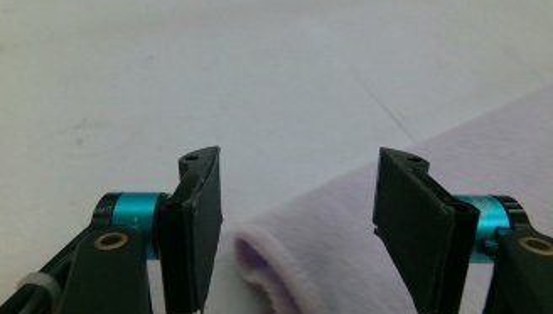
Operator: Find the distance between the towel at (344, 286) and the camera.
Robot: Roughly 13.6 centimetres
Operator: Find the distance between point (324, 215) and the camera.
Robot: Roughly 15.3 centimetres
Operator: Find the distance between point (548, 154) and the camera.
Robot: Roughly 20.6 centimetres
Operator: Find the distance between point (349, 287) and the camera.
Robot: Roughly 13.6 centimetres
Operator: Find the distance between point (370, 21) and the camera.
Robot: Roughly 25.6 centimetres
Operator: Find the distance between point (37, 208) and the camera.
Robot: Roughly 13.0 centimetres
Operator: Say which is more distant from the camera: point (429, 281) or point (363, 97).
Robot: Point (363, 97)
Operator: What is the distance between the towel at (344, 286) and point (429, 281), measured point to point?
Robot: Roughly 6.2 centimetres
